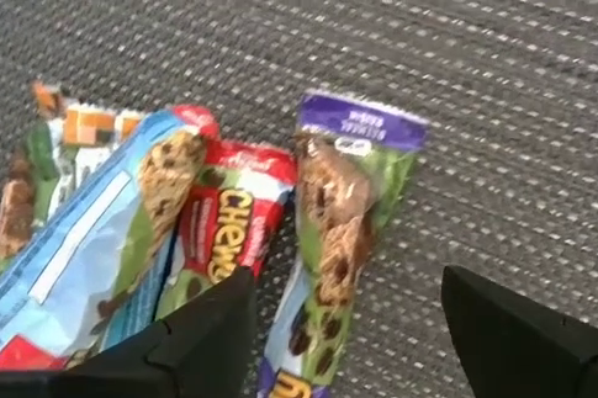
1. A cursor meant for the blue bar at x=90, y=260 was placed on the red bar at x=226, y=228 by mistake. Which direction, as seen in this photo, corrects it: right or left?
left
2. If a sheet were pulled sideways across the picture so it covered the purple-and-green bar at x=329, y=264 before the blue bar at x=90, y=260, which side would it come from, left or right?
right
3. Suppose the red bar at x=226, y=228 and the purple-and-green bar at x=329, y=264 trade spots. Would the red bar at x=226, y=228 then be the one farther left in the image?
no
